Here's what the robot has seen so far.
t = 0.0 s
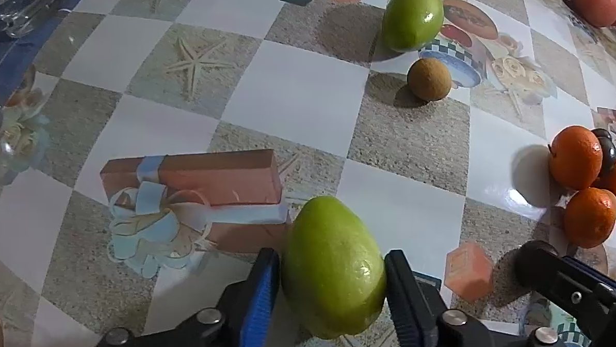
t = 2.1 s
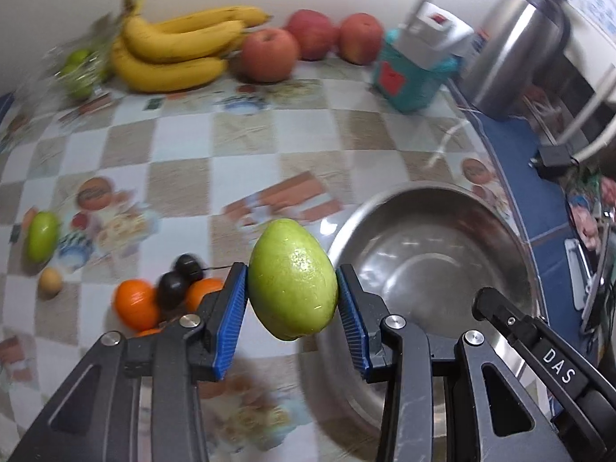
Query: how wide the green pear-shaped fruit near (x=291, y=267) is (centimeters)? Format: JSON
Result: {"estimate_cm": 3.6}
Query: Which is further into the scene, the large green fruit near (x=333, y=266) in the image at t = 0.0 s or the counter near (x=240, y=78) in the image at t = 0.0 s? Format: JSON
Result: {"estimate": "counter"}
